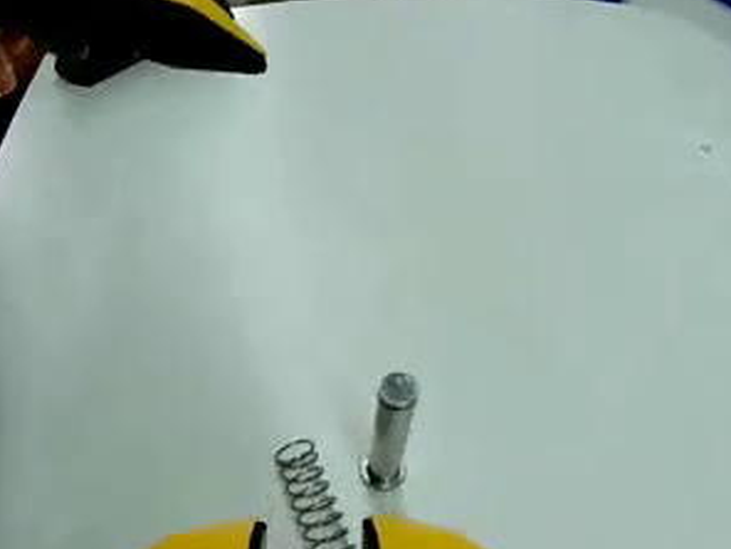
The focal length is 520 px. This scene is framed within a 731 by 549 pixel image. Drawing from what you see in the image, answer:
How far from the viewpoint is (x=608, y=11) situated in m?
0.755

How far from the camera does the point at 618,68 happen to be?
522 mm

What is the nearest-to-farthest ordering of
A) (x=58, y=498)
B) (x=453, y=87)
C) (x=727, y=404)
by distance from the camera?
(x=58, y=498), (x=727, y=404), (x=453, y=87)

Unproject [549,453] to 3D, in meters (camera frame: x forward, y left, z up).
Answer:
(0.190, -0.074, -0.070)

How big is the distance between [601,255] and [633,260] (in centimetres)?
2.2

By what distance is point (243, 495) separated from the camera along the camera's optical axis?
0.565ft

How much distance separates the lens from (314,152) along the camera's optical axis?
34.2cm

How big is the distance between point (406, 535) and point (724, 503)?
0.168 metres

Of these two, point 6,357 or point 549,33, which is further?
point 549,33

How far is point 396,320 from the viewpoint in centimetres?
23.8

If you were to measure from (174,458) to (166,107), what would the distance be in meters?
0.313

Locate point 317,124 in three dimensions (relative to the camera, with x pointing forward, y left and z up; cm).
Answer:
(37.1, 3.4, 11.0)

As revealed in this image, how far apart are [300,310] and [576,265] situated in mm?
151

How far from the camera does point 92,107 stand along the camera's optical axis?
0.403 meters

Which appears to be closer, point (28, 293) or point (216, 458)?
point (216, 458)

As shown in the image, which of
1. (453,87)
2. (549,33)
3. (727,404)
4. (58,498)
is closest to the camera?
(58,498)

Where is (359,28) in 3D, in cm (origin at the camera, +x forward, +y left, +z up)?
(54.6, 0.3, 27.9)

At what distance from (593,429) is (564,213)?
15.0 cm

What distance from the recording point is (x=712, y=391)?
210mm

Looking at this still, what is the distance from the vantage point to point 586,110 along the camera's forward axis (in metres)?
0.421

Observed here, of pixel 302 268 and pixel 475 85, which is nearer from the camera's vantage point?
pixel 302 268

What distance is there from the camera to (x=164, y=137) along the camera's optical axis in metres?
0.357

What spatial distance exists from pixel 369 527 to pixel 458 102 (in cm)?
37.0
